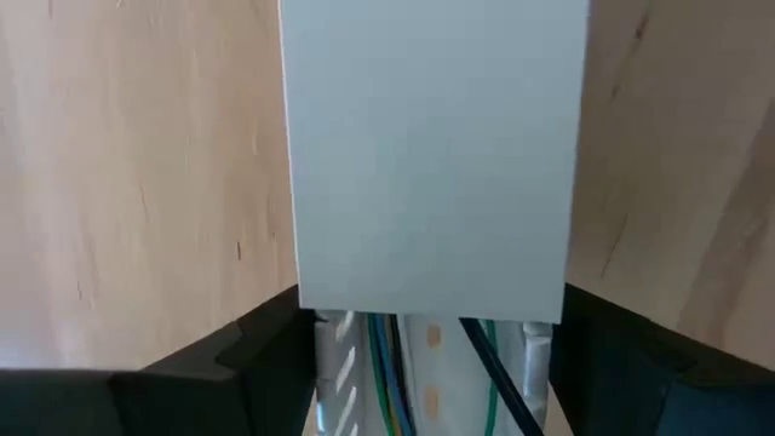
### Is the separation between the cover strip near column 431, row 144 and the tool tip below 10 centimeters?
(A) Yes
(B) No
(A)

